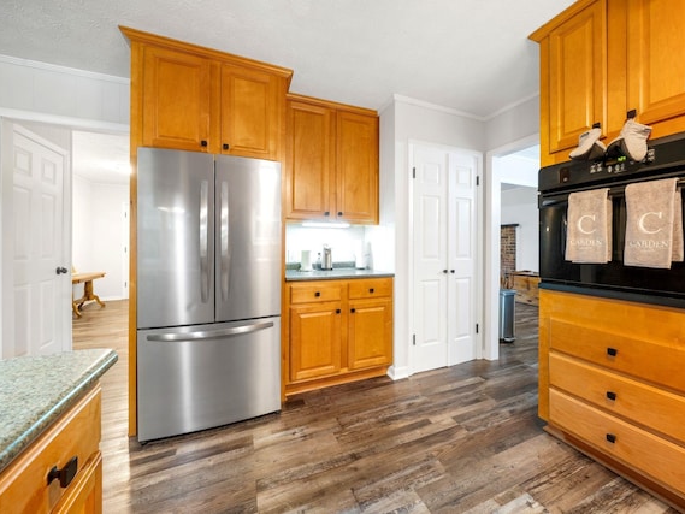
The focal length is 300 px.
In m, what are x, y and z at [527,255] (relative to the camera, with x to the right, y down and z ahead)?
(4.10, -0.03, 6.34)

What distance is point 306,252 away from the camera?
9.88 feet

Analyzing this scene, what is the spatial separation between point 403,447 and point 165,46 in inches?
114

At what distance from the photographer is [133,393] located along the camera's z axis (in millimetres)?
1920

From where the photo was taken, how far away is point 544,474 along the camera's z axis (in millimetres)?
1496

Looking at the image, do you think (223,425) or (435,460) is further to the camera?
(223,425)

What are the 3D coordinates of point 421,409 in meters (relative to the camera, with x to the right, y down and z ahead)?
(0.59, 1.12, 2.16)

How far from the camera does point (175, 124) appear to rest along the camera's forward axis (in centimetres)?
200

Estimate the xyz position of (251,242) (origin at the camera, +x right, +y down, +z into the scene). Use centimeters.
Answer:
(-62, -10, 210)

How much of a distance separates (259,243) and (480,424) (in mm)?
1942

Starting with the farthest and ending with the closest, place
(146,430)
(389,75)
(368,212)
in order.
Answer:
(368,212) > (389,75) > (146,430)

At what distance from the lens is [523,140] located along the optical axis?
104 inches

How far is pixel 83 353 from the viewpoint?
33.9 inches

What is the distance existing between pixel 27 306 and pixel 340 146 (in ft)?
9.82

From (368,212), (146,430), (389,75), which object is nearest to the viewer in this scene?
(146,430)

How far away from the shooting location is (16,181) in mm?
2507

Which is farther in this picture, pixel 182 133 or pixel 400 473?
pixel 182 133

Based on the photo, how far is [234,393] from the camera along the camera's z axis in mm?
2067

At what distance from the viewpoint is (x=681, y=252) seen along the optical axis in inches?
46.2

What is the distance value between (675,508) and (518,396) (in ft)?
3.39

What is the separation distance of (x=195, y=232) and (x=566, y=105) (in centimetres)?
238

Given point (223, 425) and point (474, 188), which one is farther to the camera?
point (474, 188)

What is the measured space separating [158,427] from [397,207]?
236cm
